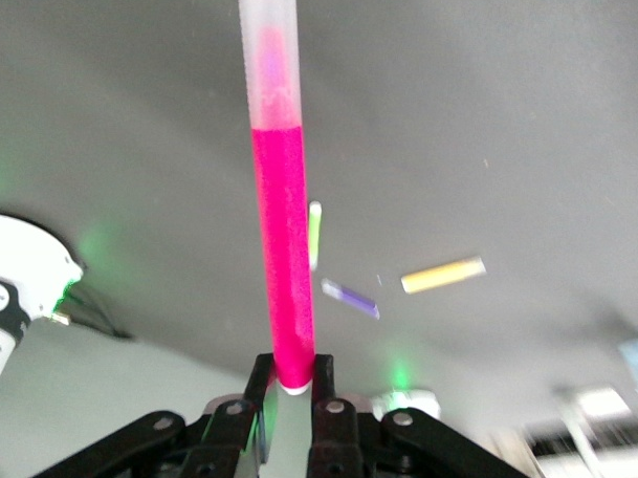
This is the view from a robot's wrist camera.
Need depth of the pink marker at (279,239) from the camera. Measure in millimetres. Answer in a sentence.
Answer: The distance between the lens and the pink marker at (279,239) is 122 mm.
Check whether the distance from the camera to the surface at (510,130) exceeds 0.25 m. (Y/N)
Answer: Y
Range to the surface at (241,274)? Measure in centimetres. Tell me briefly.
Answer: The surface at (241,274) sits 66.6 cm from the camera.
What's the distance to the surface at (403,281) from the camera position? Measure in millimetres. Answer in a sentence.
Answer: The camera is separated from the surface at (403,281) by 676 mm.
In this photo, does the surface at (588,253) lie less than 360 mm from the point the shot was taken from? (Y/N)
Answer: N
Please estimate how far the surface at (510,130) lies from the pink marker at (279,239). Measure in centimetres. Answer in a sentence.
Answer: In the real scene, the surface at (510,130) and the pink marker at (279,239) are separated by 40.7 cm, point to point.
